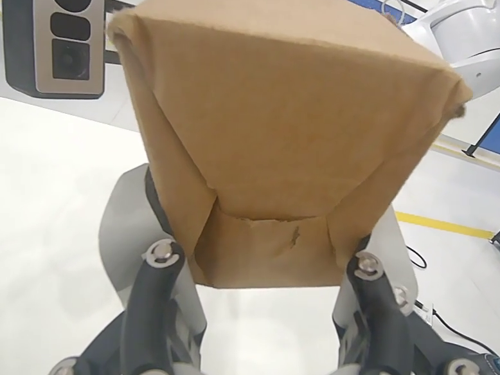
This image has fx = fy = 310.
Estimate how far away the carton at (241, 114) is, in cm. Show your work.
True span ≈ 8.7 cm
Opposite edges: (110, 22), (381, 213)
Span in the image = √((381 - 110)² + (213 - 22)²) = 332 px
Depth = focal length · true span / span in the image = 310 · 8.7 / 332 = 8.1 cm
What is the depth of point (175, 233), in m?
0.102
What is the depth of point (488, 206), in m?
2.543
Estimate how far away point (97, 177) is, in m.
0.410
